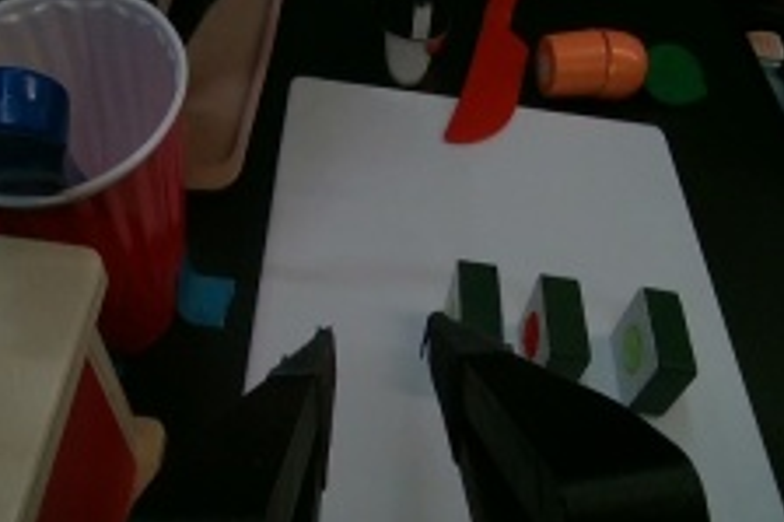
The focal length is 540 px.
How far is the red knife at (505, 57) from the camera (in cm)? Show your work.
Physical size ≈ 4.1 cm
Edges: (474, 48), (527, 64)
Size in the image = sqrt((527 - 474)^2 + (64 - 48)^2) = 55 px
Distance = focal length * physical size / size in the image = 540 * 4.1 / 55 = 40.3 cm
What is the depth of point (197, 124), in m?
0.35
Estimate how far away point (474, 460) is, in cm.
11.8
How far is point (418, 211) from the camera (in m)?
0.33
